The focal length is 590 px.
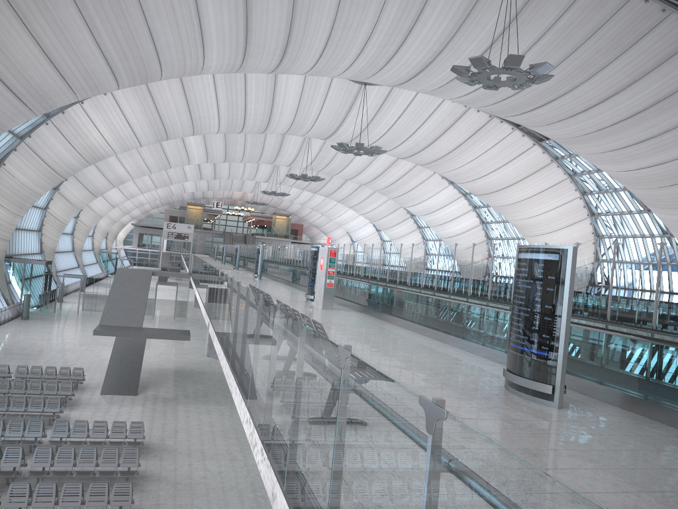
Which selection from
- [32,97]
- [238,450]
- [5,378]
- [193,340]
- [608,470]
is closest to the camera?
[608,470]

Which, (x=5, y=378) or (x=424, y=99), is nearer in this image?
(x=5, y=378)

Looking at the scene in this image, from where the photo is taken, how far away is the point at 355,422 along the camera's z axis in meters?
2.42

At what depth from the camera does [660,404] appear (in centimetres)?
662

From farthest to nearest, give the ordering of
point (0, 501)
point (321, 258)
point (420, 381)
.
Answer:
1. point (321, 258)
2. point (0, 501)
3. point (420, 381)

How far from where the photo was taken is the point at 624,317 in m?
9.43

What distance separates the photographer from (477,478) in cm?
146

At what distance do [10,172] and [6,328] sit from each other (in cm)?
1065

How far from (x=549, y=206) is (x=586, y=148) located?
14812 mm

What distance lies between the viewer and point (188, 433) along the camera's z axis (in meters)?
20.2

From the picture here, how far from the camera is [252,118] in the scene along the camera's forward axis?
45.4 metres

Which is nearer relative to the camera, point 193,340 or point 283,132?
point 193,340

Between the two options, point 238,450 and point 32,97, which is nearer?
point 238,450

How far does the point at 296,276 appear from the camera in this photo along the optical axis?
2758 cm

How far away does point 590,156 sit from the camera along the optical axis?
38249mm

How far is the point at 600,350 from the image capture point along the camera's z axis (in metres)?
7.75

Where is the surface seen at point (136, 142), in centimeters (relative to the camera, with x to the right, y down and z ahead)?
(-1551, -858, 4488)

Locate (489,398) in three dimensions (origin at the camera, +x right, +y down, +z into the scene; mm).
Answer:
(1785, 1706, 6958)

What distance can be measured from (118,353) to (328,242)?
14635mm

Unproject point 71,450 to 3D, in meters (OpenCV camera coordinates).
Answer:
(-7.01, 5.12, 15.36)

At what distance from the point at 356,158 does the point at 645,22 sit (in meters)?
39.5

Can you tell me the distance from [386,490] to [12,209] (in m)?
46.9

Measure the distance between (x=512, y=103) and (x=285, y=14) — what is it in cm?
1490
